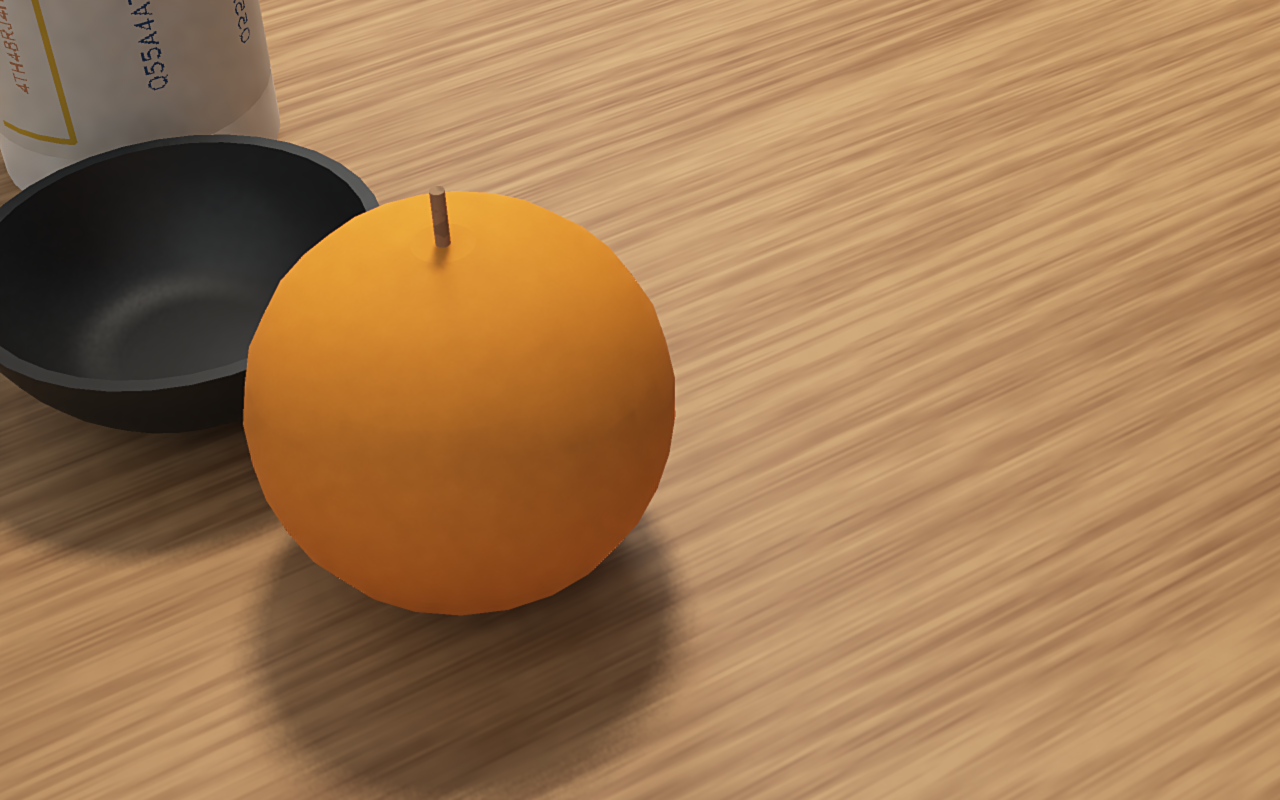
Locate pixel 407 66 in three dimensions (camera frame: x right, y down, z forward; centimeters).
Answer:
(-6.0, -8.6, 45.4)

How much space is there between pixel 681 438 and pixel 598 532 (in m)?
0.063

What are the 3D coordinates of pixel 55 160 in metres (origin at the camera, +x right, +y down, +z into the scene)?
(-0.132, -0.054, 0.400)

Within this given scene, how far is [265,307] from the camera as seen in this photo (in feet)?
1.227

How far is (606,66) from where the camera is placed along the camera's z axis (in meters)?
0.452

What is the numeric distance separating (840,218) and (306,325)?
159mm

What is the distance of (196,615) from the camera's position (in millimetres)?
315

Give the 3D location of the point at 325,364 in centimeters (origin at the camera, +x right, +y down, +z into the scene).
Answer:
(-4.9, -0.6, 27.4)

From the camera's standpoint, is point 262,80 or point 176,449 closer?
point 176,449

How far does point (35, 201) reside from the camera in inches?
14.34

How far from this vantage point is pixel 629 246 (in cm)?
39.4

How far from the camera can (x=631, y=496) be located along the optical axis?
0.949 feet

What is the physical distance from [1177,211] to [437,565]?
20.7 cm

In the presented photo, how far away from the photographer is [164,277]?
380mm

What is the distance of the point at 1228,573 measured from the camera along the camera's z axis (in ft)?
1.039

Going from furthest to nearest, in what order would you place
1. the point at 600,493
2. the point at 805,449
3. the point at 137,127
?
the point at 137,127 > the point at 805,449 > the point at 600,493

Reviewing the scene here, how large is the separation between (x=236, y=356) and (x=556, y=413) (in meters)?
0.114

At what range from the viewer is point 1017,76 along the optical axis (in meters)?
0.444

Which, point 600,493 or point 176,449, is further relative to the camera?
point 176,449

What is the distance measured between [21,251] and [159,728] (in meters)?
0.117

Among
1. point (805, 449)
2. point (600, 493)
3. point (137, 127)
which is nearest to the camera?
point (600, 493)

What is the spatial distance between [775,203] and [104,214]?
14.8 cm

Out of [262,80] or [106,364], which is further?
[262,80]
